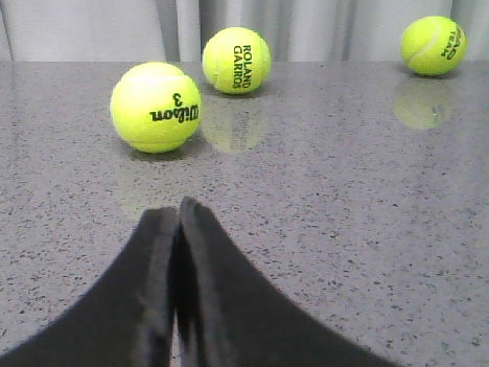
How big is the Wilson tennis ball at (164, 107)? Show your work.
Actual size ≈ 6.7 cm
Endpoints: (110, 107), (202, 107)
Size in pixels = 202 - 110 = 92 px
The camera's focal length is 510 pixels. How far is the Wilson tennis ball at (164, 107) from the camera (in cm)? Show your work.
Depth = focal length * actual size / size in pixels = 510 * 6.7 / 92 = 37.1 cm
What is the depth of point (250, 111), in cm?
48.0
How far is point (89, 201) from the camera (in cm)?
32.7
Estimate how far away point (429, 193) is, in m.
0.328
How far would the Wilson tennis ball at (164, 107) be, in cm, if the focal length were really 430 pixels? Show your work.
Depth = focal length * actual size / size in pixels = 430 * 6.7 / 92 = 31.3 cm
